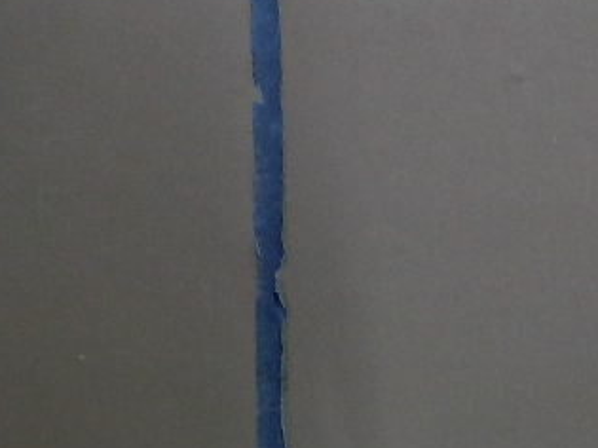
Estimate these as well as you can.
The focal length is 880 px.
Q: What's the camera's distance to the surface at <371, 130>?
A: 28.1 cm
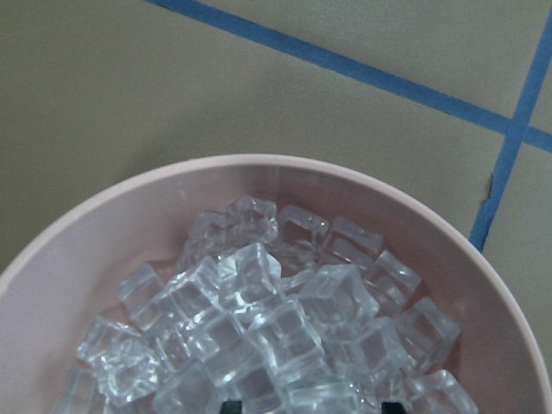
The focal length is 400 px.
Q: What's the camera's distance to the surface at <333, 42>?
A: 22.5 cm
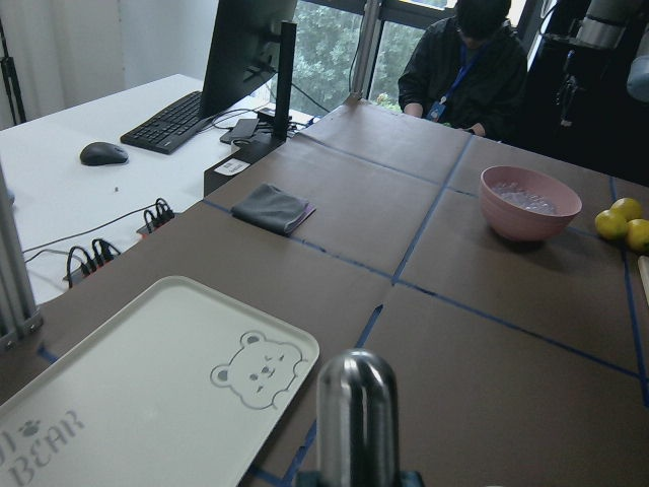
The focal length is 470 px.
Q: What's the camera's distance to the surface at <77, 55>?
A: 227.0 cm
